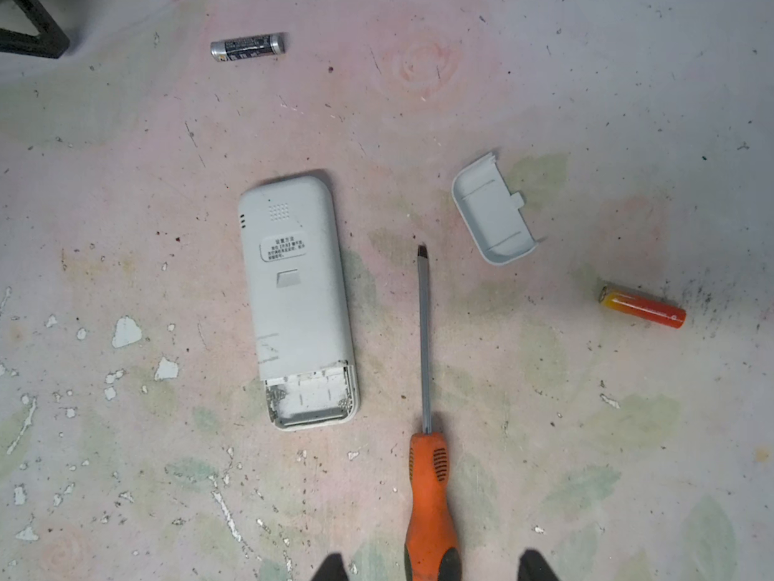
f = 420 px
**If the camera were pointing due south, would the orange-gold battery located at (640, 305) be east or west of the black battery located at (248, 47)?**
west

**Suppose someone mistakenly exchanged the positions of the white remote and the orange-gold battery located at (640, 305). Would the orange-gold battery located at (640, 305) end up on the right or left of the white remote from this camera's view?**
left

